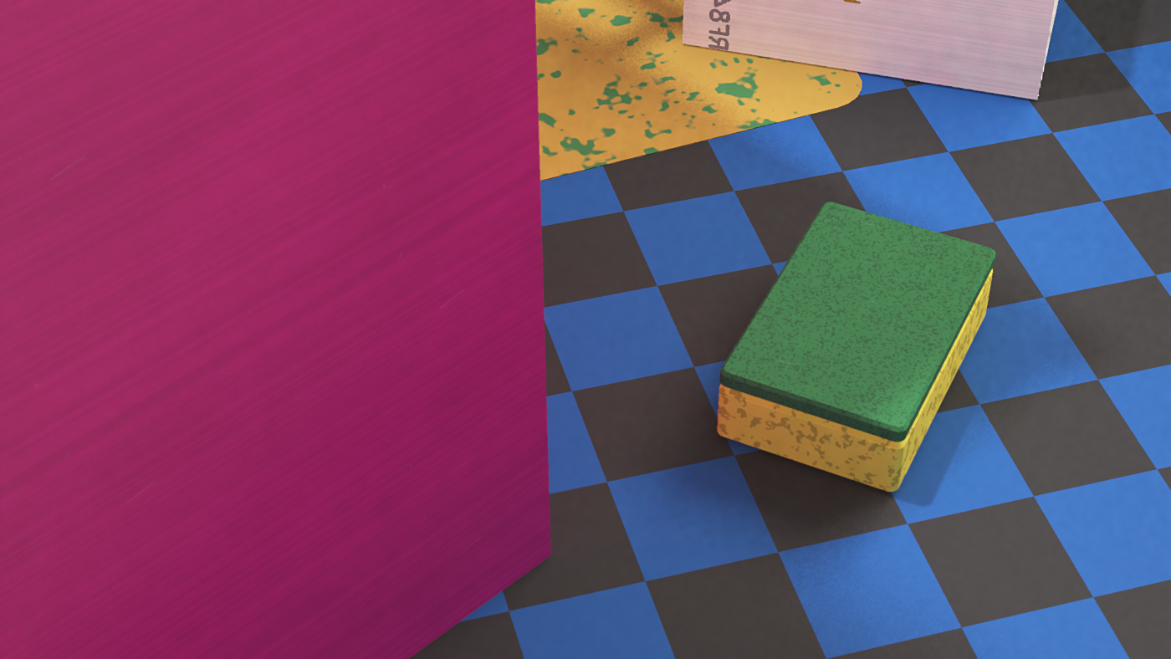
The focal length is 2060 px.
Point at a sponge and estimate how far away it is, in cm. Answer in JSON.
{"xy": [856, 345], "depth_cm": 60.4}
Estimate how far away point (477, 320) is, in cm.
49.9
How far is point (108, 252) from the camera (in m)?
0.401
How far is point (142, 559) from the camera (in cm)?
45.5
